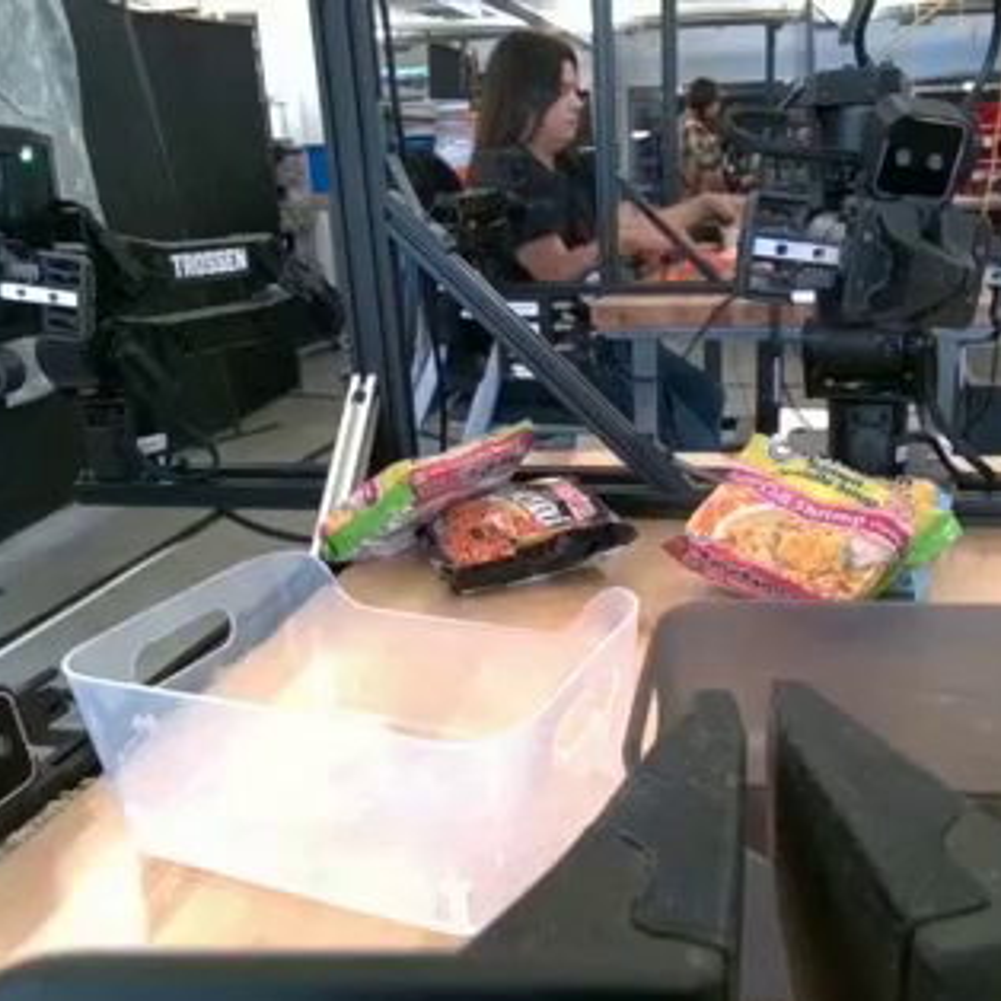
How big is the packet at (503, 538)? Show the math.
Actual size ≈ 11.1 cm
Opposite edges: (436, 559), (603, 508)
Apparent size = sqrt((603 - 436)^2 + (559 - 508)^2) = 175 px
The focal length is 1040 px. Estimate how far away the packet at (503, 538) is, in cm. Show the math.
Distance = focal length * actual size / apparent size = 1040 * 11.1 / 175 = 66.0 cm
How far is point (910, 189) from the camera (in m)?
0.568
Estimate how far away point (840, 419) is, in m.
0.667
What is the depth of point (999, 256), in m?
0.570
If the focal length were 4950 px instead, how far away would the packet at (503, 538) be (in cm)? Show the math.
Distance = focal length * actual size / apparent size = 4950 * 11.1 / 175 = 314.0 cm
